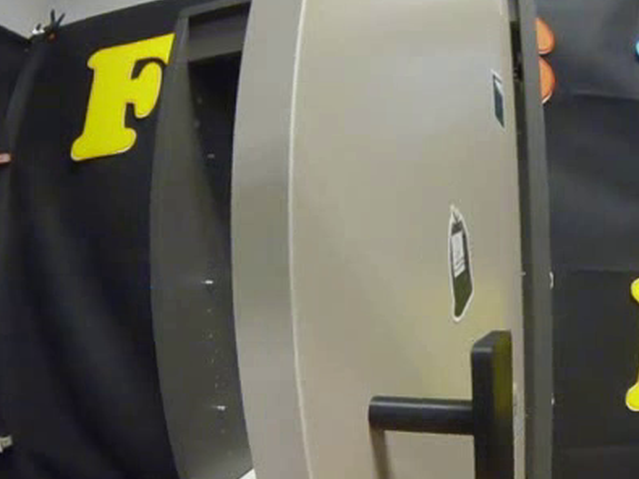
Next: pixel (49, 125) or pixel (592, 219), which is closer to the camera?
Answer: Pixel (592, 219).
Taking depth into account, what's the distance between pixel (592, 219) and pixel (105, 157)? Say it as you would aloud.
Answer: Thirty-six inches.
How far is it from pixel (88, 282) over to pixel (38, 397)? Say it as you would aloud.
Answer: Twelve inches.
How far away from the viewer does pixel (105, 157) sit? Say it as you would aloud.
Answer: Forty inches.
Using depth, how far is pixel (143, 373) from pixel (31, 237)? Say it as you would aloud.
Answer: Sixteen inches.
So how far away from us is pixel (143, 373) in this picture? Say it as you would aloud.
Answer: Thirty-six inches.
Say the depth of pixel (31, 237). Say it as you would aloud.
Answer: Forty inches.
